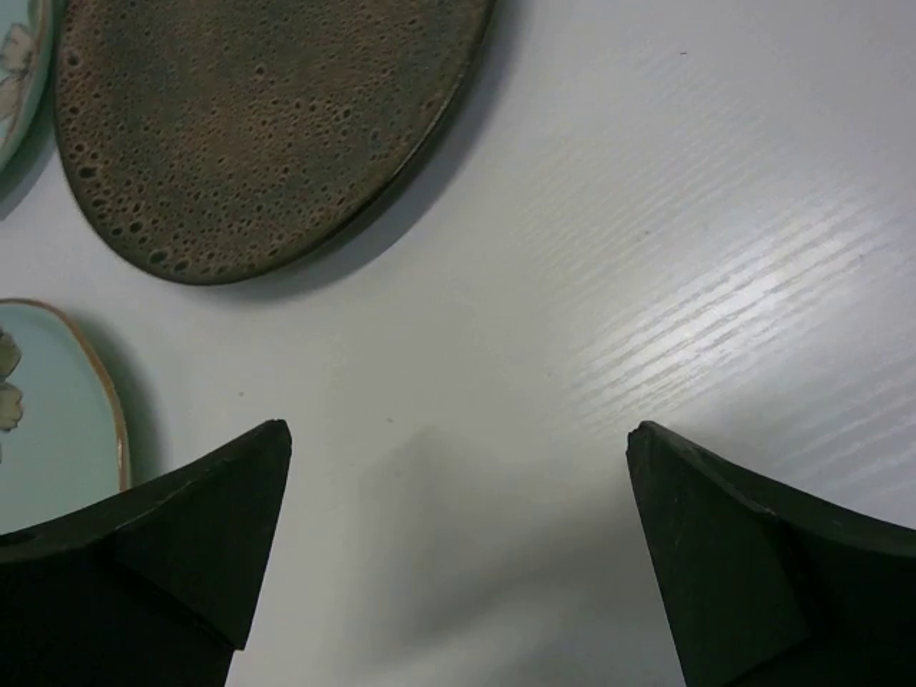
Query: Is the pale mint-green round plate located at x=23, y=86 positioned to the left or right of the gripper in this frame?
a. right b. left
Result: b
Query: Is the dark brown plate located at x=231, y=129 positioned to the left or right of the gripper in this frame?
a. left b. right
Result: a
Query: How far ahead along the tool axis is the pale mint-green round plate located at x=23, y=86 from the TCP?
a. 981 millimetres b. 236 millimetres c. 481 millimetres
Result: b
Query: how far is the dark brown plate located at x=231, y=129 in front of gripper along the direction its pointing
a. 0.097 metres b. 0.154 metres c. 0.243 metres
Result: b
